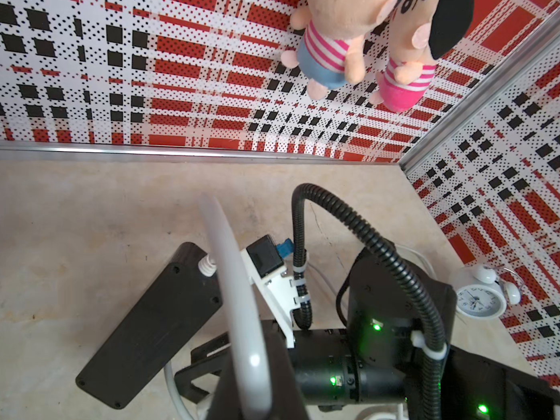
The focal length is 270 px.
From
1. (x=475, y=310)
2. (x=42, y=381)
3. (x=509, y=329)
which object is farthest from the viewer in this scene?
(x=509, y=329)

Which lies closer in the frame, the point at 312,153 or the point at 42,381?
the point at 42,381

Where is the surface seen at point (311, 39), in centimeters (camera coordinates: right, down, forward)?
(4.1, -21.2, 35.5)

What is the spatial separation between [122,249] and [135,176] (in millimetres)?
123

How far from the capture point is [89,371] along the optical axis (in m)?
0.20

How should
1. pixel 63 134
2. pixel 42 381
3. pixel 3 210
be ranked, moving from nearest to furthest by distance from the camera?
pixel 42 381 → pixel 3 210 → pixel 63 134

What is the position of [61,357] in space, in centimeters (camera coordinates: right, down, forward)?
(-23.7, 14.9, 27.8)

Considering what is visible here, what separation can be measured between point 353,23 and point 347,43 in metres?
0.03

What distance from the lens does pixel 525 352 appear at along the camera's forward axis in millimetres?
672

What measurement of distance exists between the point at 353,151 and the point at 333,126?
11.7cm

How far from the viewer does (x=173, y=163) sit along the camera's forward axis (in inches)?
18.57

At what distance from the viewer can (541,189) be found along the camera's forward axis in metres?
0.62

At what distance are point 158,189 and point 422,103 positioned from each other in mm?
625

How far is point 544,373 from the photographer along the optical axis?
2.124ft

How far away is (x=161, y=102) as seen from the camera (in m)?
0.44

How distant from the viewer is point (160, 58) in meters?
0.38

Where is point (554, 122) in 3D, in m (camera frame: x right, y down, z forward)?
(0.553, -0.168, 0.598)

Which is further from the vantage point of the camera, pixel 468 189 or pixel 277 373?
pixel 468 189

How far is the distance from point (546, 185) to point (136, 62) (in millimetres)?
815

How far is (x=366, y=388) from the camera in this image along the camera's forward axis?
0.706 ft

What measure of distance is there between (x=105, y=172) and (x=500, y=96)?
84.9 cm

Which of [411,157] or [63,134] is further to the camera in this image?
[411,157]

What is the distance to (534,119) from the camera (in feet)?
2.04
